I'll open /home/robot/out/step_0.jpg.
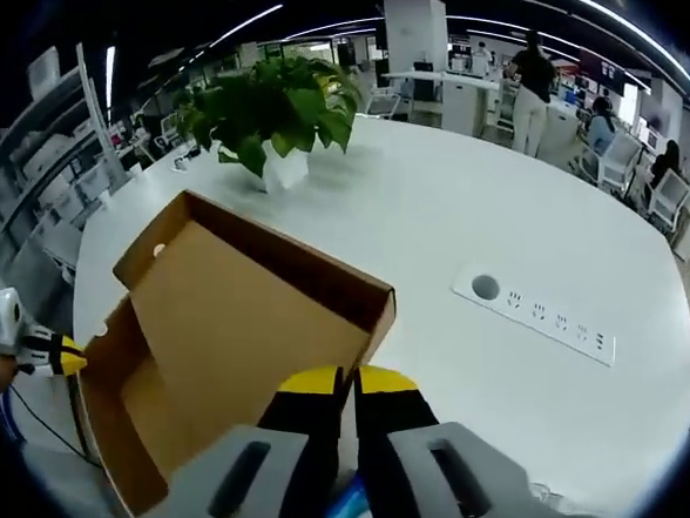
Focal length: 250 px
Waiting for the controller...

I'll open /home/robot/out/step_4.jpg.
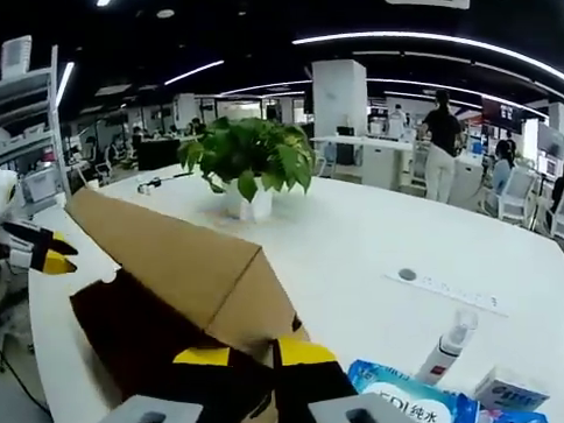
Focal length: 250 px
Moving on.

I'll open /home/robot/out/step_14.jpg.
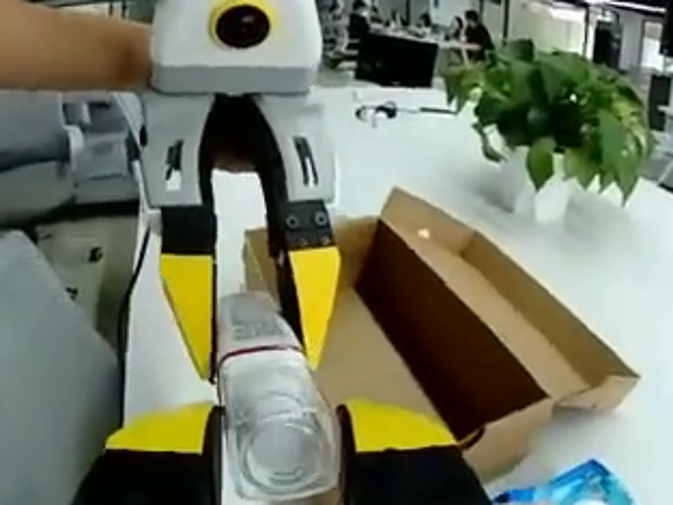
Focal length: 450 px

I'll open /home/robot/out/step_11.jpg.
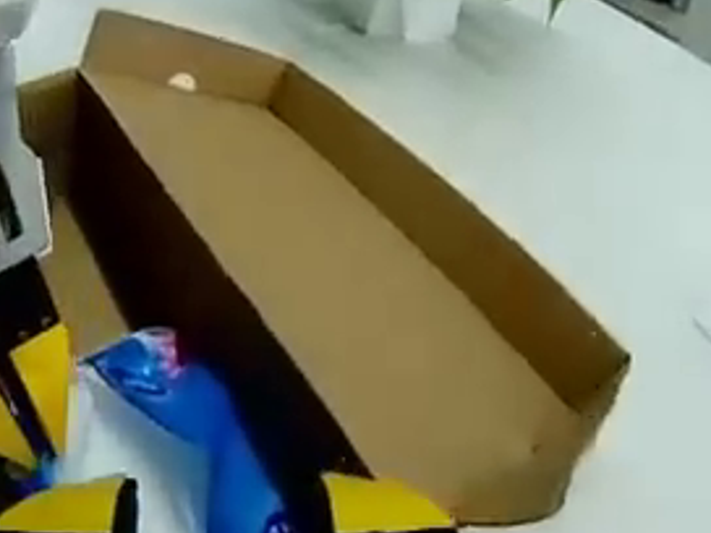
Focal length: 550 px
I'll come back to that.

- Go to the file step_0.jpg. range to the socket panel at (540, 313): 0.254 metres
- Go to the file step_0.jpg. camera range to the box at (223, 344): 0.168 metres
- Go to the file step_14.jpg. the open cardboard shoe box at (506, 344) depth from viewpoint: 0.322 metres
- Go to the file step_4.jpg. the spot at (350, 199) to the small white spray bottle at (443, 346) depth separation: 0.665 metres
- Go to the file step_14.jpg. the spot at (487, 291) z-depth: 0.514 metres
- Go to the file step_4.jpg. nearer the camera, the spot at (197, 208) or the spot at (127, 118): The spot at (197, 208)
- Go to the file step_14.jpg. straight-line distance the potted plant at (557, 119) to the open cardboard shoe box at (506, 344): 0.436 metres
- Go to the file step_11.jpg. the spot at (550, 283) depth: 0.264 metres
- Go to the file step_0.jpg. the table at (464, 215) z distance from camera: 0.403 metres
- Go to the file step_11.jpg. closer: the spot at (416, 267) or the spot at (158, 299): The spot at (158, 299)
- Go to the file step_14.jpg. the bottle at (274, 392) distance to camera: 0.115 metres
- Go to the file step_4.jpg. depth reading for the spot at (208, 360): 0.076 metres
